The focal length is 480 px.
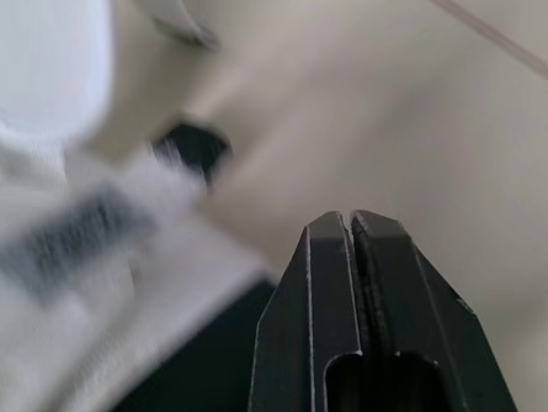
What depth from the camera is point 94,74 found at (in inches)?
4.74

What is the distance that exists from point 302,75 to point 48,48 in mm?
86

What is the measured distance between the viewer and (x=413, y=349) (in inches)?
2.34

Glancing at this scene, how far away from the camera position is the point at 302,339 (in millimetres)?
63

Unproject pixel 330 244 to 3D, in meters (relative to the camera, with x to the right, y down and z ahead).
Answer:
(0.009, 0.006, 0.079)

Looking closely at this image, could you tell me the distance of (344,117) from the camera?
0.168 m

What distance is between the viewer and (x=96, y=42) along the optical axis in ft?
0.393

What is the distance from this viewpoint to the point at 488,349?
0.203 feet

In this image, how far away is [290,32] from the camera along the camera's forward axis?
0.599 feet

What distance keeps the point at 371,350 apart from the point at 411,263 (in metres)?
0.016

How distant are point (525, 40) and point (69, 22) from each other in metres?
0.152

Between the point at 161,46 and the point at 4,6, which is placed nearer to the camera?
the point at 4,6

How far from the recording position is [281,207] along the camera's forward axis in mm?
161

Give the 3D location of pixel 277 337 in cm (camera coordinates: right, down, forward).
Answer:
(0.1, 1.8, 6.5)

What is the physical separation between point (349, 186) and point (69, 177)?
0.276 feet

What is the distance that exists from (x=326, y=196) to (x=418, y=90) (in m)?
0.052

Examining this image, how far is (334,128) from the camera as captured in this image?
16.8cm

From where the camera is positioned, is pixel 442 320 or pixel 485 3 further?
pixel 485 3

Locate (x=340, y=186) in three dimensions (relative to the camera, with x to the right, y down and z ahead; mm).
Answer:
(23, -6, 160)

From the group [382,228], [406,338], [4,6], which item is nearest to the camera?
[406,338]

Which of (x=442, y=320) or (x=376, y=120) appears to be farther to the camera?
(x=376, y=120)

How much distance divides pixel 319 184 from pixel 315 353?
0.343 ft

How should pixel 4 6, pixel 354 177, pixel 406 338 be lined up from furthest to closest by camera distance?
pixel 354 177
pixel 4 6
pixel 406 338
